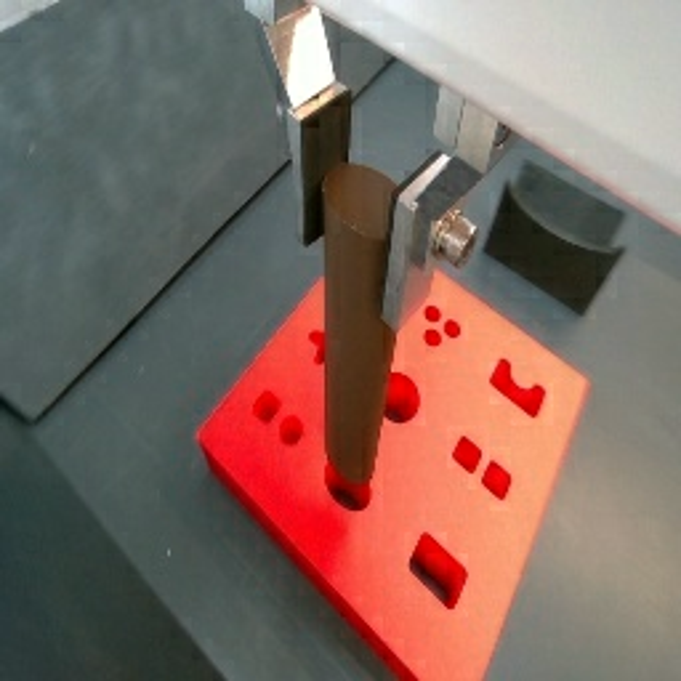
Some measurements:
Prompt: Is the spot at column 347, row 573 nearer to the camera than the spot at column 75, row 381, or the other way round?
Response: The spot at column 347, row 573

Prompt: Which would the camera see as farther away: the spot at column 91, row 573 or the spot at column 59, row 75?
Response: The spot at column 59, row 75

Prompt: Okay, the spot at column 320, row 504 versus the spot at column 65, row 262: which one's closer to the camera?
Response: The spot at column 320, row 504

